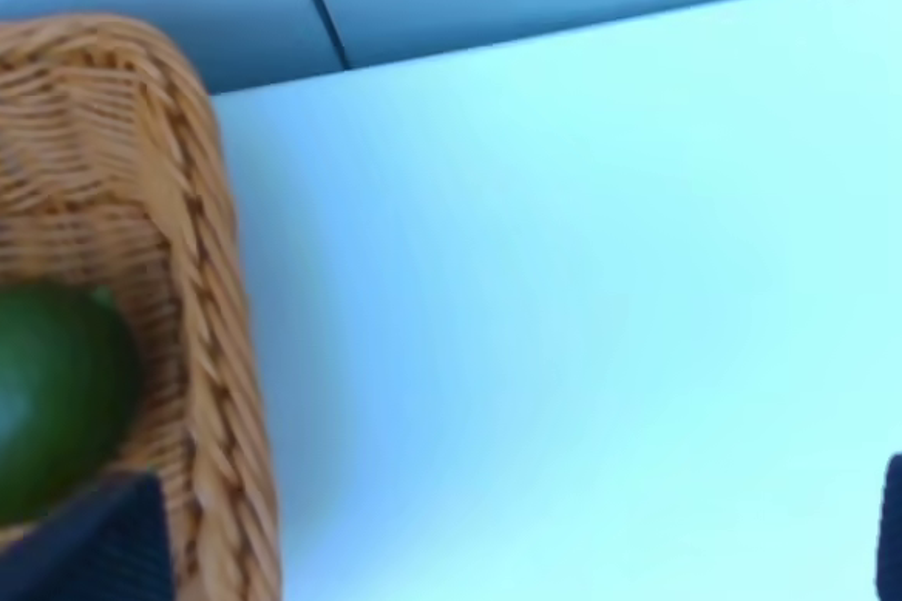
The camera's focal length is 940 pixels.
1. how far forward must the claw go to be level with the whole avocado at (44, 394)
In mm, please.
136 mm or so.
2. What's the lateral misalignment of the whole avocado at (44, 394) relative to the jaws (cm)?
Roughly 12.4 cm to the left.
